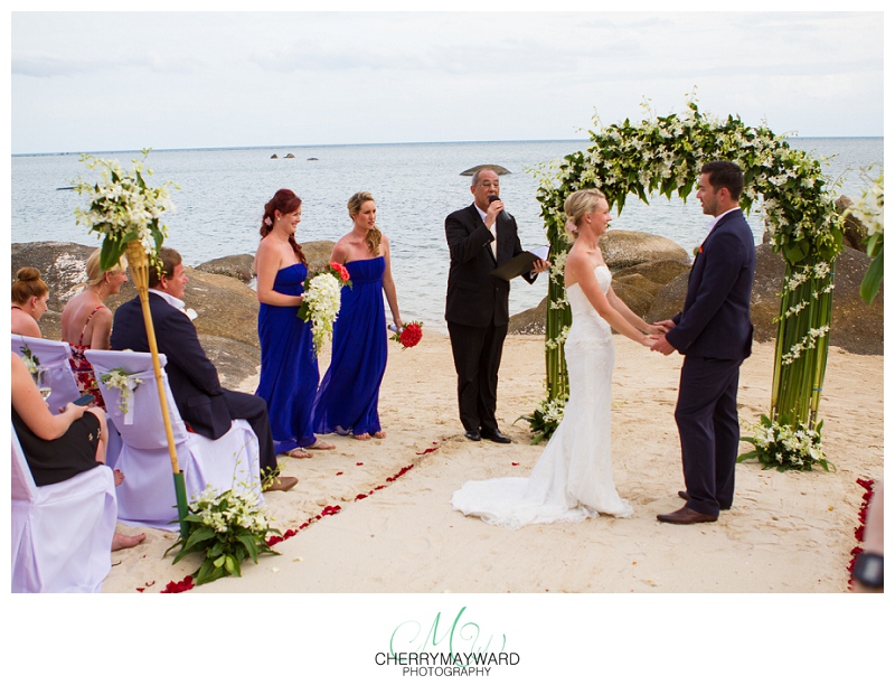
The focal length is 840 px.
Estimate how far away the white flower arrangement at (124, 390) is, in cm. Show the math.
Edges: (103, 372), (129, 411)
Actual span ~ 27.8 cm
Span in pixels = sqrt((129 - 103)**2 + (411 - 372)**2) = 47 px
Depth = focal length * actual span / span in pixels = 840 * 27.8 / 47 = 496.9 cm
